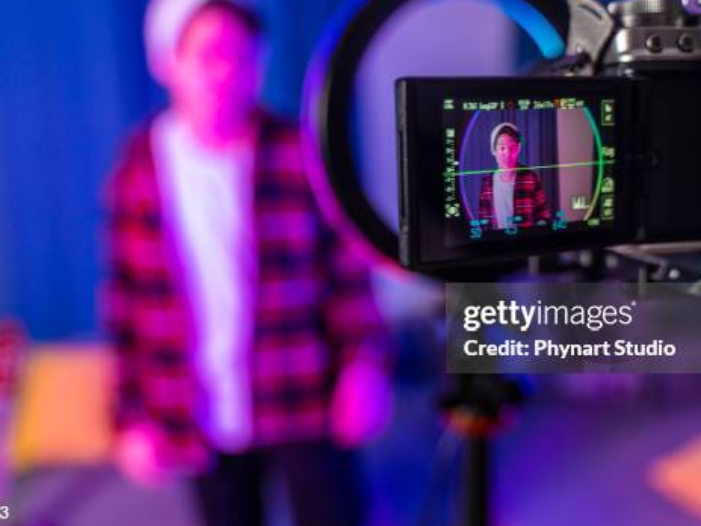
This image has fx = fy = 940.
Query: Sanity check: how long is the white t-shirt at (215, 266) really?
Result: It's about 0.70 meters long.
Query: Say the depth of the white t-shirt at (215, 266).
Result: Around 1.93 meters.
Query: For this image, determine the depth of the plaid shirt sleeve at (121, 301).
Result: Maybe 1.97 meters.
